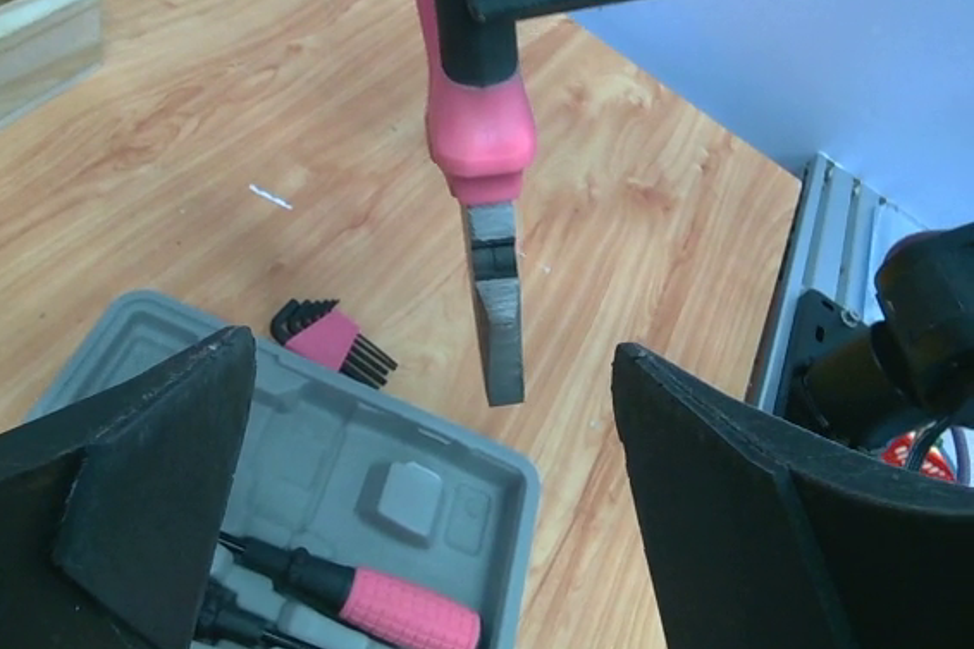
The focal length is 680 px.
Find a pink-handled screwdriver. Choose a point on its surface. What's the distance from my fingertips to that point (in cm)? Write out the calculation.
Where the fingertips would meet: pixel (430, 349), depth ≈ 14.9 cm
Pink-handled screwdriver: pixel (394, 611), depth ≈ 24.9 cm
Forward = object depth - fingertip depth = 24.9 - 14.9 = 10.0 cm
Right of the fingertips ≈ -1.4 cm
Down from the fingertips ≈ 11.0 cm
Total distance = √(forward² + right² + down²) = √(10.0² + (-1.4)² + 11.0²) = 14.9 cm
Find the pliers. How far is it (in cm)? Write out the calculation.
Location: (482, 138)
Edges: (428, 128), (534, 119)
Size in the image = √((534 - 428)² + (128 - 119)²) = 106 px
Actual size ≈ 2.2 cm
Depth = focal length × actual size / size in the image = 680 × 2.2 / 106 = 14.1 cm
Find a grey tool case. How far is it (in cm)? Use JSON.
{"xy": [357, 475], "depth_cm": 29.2}
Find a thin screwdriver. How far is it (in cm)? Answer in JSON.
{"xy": [222, 620], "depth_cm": 23.2}
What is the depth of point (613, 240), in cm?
45.7
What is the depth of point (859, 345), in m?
0.392
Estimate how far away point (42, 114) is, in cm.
34.8
